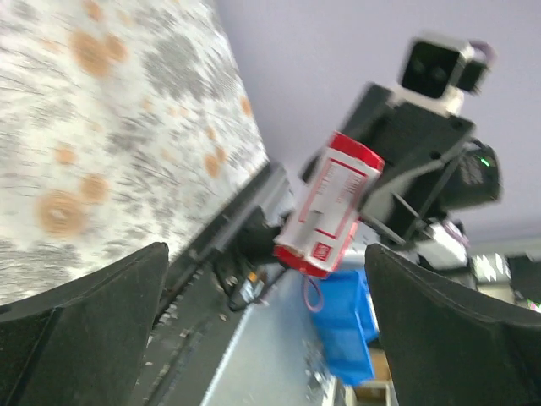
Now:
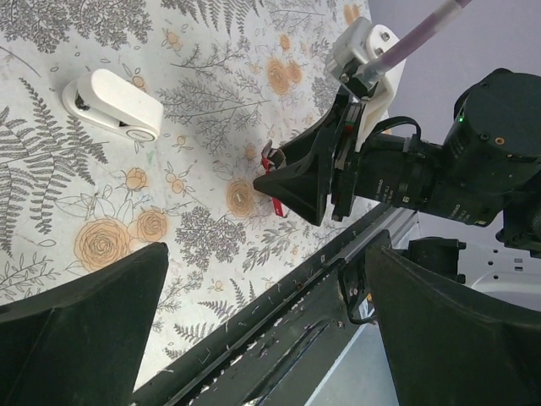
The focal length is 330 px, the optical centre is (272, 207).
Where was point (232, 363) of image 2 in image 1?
out of view
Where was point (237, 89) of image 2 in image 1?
[24, 74]
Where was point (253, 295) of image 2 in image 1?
hidden
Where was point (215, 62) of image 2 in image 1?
out of view
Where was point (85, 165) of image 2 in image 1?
out of view
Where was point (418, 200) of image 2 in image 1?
moved
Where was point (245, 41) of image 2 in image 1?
[24, 6]
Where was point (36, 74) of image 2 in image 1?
out of view
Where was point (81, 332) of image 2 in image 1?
on the gripper
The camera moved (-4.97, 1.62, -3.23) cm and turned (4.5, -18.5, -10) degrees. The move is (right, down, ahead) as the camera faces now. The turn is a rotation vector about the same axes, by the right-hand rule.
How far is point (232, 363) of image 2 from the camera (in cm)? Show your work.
In image 1: out of view, so can't triangulate
Depth by eye ~ 32.2 cm
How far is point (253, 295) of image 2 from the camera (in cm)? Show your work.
In image 1: hidden, so can't triangulate
Depth by eye ~ 35.4 cm
